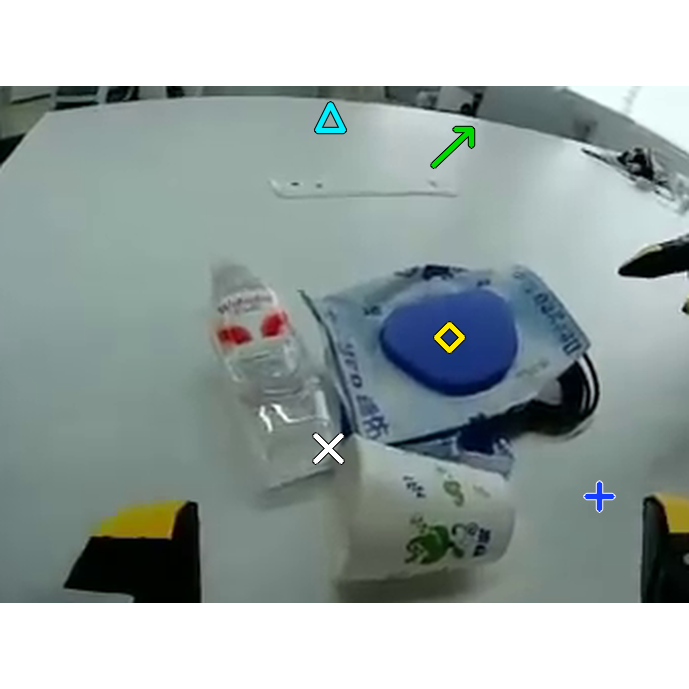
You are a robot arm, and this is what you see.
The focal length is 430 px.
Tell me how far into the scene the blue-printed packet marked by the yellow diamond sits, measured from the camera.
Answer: Approx. 28.6 centimeters.
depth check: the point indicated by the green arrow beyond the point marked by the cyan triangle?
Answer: Yes.
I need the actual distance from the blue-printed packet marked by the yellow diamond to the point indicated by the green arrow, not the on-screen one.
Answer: Approx. 99.8 centimeters.
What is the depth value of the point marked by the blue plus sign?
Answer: Approx. 25.2 centimeters.
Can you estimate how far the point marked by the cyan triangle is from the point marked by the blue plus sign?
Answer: Approx. 88.4 centimeters.
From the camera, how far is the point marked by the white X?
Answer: Approx. 24.2 centimeters.
